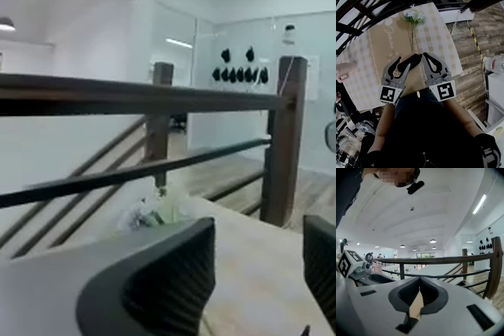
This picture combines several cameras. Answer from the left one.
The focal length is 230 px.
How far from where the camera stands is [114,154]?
2.312 meters

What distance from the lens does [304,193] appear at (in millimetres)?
2362

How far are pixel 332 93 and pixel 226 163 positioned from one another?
75.21 inches

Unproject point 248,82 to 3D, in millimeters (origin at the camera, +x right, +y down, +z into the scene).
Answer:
(1251, -1372, 3456)

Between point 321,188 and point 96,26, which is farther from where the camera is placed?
point 96,26

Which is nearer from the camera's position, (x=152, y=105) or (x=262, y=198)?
(x=152, y=105)

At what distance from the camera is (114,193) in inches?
93.73

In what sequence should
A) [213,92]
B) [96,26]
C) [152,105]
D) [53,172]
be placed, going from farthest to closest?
1. [96,26]
2. [53,172]
3. [213,92]
4. [152,105]

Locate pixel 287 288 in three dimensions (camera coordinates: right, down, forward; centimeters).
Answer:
(15.8, 19.0, 31.3)

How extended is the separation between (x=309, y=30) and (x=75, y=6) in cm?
431.5

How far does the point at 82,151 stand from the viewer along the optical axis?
2152mm

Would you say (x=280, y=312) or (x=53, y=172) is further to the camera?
(x=53, y=172)

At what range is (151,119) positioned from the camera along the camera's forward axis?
242.5 cm

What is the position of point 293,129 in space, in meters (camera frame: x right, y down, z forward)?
(0.723, -0.207, 1.220)

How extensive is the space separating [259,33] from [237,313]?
3879 millimetres

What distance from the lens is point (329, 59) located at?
234.1cm

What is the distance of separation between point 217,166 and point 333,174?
171.2cm

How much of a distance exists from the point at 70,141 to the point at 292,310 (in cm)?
209.1

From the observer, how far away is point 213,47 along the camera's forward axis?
3902 mm

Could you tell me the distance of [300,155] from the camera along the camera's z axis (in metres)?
3.020

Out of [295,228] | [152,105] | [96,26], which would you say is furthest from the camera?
[96,26]

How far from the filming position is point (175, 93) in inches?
25.79

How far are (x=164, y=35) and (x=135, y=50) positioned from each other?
96.1cm
